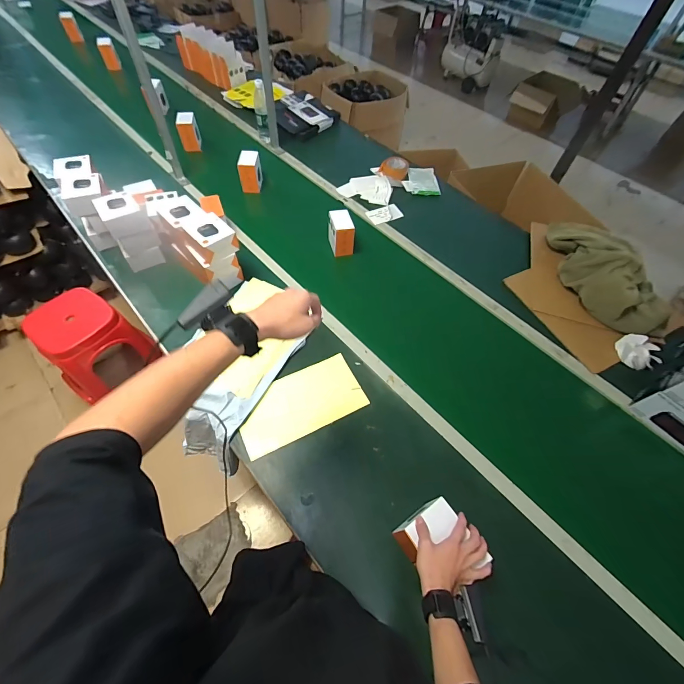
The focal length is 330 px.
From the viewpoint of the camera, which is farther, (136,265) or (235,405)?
(136,265)

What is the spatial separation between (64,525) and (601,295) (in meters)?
1.226

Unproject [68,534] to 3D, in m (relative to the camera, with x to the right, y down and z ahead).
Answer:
(-0.177, 0.124, 0.214)

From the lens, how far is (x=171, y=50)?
1.836 m

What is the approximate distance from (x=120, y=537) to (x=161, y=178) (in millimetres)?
1394

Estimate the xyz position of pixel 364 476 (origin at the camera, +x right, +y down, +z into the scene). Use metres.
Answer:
(0.052, 0.304, 0.752)

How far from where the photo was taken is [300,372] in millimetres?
865

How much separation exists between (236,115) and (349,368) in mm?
1422

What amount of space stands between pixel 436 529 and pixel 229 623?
36.1cm

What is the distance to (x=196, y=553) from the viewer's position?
1210 mm

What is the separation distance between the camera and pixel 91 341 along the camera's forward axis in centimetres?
121.6

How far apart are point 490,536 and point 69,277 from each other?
6.285 feet

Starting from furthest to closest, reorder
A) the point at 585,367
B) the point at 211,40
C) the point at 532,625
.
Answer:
the point at 211,40
the point at 585,367
the point at 532,625

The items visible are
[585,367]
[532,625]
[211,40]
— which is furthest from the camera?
[211,40]

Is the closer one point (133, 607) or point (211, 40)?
point (133, 607)

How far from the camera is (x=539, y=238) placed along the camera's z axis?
1.145 meters

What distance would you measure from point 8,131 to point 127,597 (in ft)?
6.421

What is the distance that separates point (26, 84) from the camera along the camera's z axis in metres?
1.654

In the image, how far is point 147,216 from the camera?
0.933 m

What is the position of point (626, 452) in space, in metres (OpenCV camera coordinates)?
(0.776, 0.301, 0.903)

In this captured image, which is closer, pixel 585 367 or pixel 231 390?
pixel 231 390

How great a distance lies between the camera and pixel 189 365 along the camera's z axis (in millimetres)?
338

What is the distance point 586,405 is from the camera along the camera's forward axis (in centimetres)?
93.2
